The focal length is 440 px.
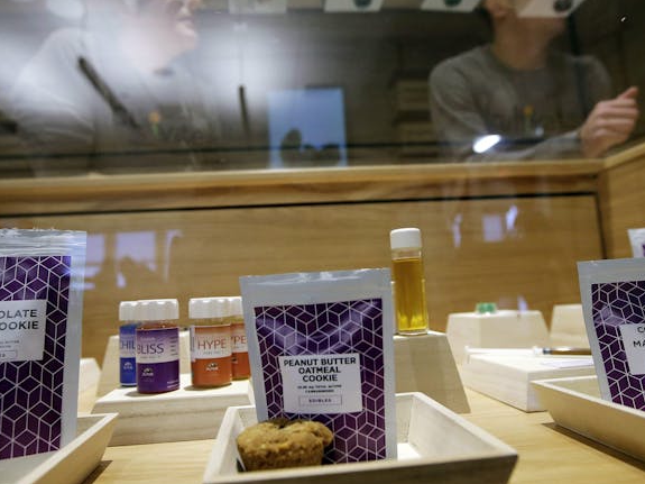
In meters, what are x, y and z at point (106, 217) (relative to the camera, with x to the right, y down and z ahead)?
(-0.48, -0.05, 0.93)

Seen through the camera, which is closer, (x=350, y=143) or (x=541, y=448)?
(x=541, y=448)

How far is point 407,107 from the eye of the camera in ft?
8.37

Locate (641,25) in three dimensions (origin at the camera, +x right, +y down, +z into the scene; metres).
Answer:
(0.73, -0.50, 1.04)

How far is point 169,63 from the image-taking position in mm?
2113

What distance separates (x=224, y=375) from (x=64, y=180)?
59 cm

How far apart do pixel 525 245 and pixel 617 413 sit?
0.63 metres

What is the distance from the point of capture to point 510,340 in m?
0.91

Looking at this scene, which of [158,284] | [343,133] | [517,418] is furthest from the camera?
[343,133]

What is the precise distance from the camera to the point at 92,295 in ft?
3.00

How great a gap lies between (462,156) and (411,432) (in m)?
0.82

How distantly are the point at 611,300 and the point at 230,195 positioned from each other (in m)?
0.72

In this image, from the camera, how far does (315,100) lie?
267cm

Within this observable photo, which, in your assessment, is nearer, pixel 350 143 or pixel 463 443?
pixel 463 443

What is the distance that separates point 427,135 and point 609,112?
0.96 meters

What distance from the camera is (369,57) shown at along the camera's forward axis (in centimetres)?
267

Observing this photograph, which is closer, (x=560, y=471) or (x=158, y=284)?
(x=560, y=471)

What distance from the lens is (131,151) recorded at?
2.04 meters

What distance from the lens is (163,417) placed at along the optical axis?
0.59 metres

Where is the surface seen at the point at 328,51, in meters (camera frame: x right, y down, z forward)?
(0.03, -1.12, 2.51)

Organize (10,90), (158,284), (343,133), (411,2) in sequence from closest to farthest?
(158,284) → (411,2) → (10,90) → (343,133)

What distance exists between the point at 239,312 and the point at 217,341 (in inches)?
2.7

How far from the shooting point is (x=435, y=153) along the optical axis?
4.82 ft
